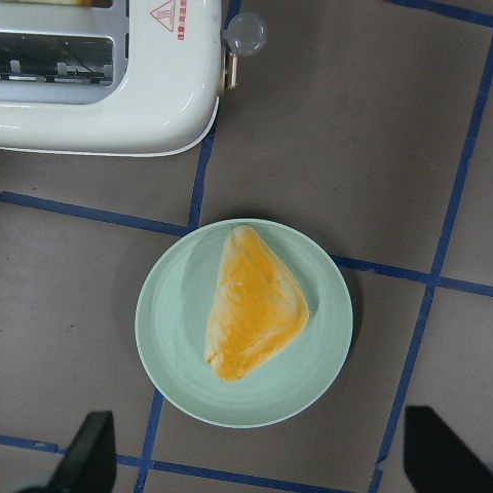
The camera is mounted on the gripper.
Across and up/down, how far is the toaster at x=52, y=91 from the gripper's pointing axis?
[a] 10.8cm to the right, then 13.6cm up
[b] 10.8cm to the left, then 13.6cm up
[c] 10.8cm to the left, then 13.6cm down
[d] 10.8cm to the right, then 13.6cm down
[b] 10.8cm to the left, then 13.6cm up
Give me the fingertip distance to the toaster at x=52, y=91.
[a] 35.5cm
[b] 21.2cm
[b] 21.2cm
